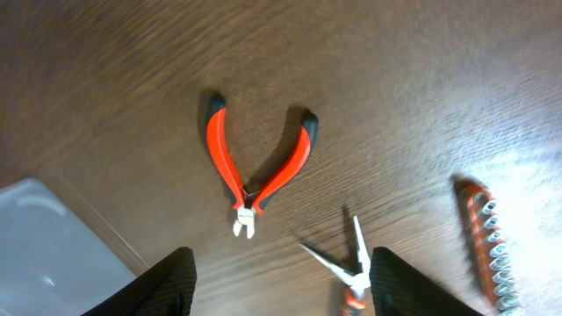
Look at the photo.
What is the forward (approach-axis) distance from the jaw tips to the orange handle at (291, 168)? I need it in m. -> About 0.101 m, forward only.
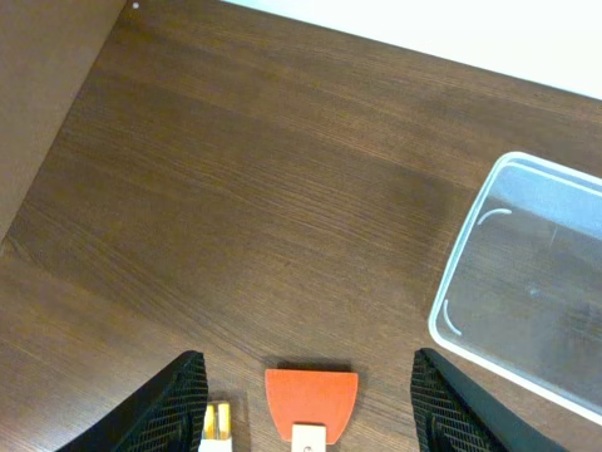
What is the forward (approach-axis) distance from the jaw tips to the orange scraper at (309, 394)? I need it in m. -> About 0.233 m, forward only.
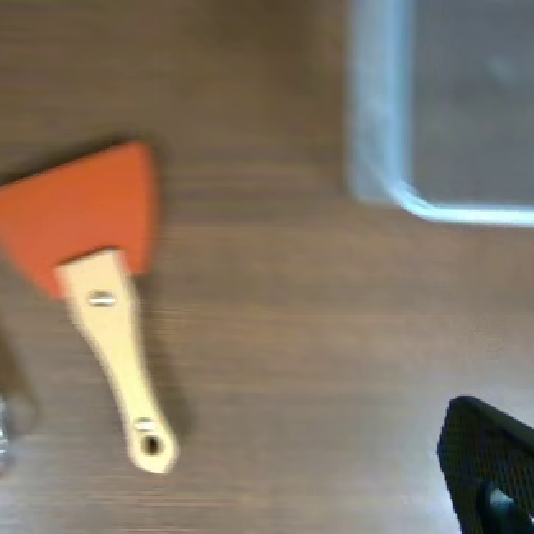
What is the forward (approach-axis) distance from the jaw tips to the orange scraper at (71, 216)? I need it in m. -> About 0.205 m, forward only.
